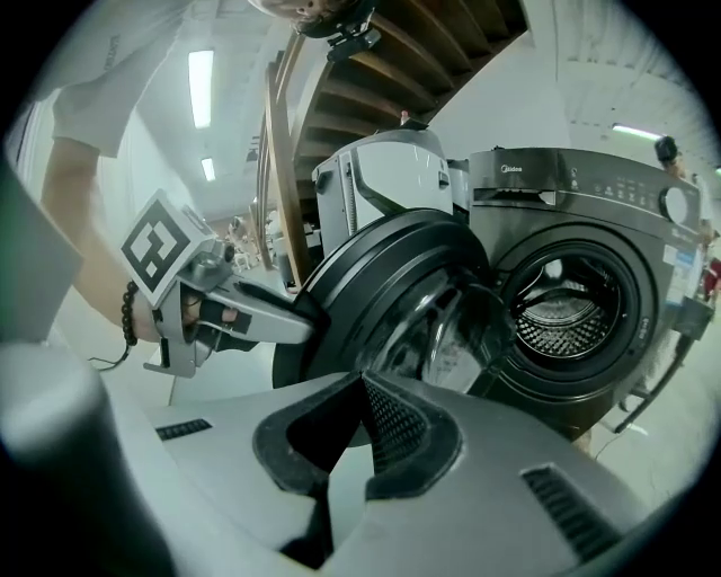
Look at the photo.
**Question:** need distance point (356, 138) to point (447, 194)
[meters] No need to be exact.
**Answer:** 1.14

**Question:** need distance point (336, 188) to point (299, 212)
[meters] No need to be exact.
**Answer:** 0.75

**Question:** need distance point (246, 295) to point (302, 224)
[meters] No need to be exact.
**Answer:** 1.47

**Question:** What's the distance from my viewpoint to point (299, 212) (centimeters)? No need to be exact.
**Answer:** 137

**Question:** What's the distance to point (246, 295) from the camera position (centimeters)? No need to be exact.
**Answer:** 14

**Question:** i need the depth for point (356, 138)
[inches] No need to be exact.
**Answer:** 49

